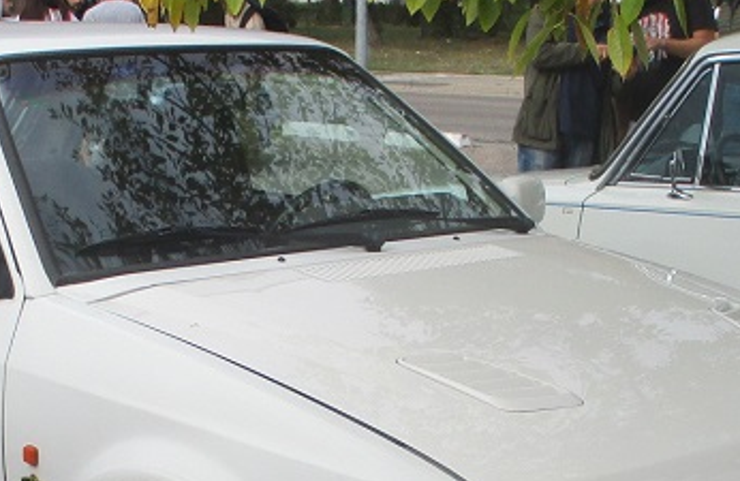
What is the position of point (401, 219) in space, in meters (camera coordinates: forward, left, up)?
(4.19, -0.08, 0.05)

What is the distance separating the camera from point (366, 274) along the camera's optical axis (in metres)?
3.79

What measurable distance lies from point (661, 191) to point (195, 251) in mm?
2817

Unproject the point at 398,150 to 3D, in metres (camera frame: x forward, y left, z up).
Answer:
(4.45, -0.08, 0.24)

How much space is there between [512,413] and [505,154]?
13778 millimetres

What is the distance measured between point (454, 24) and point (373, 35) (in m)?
2.49

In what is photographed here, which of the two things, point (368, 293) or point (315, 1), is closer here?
point (368, 293)

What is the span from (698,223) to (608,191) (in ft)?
1.49

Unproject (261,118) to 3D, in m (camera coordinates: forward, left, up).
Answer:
(4.20, 0.28, 0.31)

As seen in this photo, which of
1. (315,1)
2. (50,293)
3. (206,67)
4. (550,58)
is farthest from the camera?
(315,1)

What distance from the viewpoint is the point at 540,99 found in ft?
29.6

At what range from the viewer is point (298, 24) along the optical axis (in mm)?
51047

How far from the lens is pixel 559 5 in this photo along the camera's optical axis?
390cm

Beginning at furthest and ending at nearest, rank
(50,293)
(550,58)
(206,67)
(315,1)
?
(315,1)
(550,58)
(206,67)
(50,293)

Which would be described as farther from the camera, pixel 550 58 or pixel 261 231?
pixel 550 58

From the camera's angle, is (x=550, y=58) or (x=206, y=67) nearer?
(x=206, y=67)

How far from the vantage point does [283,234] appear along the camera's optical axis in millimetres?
3935

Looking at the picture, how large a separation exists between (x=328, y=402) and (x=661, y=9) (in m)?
6.37

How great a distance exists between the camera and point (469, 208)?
4.43 meters

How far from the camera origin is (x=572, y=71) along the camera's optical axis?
8883mm

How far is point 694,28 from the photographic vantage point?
9.13m

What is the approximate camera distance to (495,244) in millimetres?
4231

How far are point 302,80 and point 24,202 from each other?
3.36 ft
